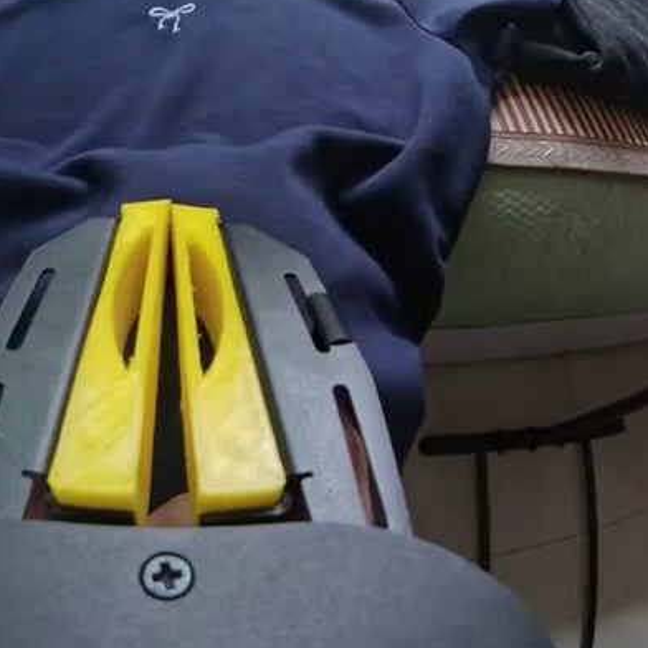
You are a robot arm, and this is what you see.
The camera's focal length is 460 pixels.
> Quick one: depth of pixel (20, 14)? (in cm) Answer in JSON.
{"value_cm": 30.5}
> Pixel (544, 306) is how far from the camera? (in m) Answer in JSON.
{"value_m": 0.410}
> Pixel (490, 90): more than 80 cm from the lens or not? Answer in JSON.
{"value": false}
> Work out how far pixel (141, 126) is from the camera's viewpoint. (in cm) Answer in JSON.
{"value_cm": 28.6}
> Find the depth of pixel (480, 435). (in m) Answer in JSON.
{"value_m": 0.800}
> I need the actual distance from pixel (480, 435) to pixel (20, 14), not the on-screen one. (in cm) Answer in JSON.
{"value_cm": 88.8}
